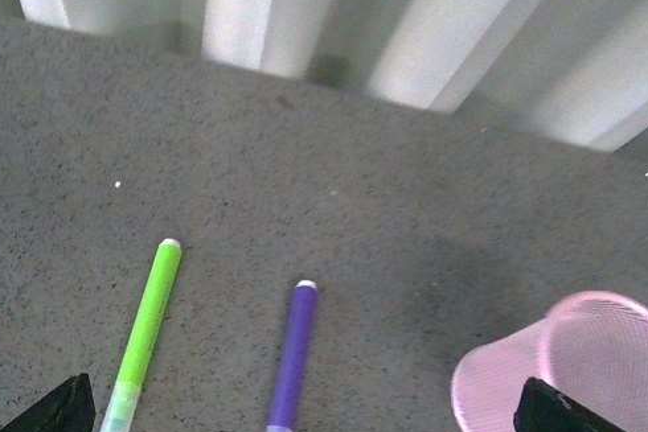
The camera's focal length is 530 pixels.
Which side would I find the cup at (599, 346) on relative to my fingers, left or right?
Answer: right
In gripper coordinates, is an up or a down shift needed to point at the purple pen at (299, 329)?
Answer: down
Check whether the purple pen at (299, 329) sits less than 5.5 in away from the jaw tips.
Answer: Nope.
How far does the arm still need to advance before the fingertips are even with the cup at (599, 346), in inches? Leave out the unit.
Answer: 6.6
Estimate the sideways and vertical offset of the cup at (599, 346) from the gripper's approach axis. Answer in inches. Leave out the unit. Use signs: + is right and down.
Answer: (7.6, 4.4)
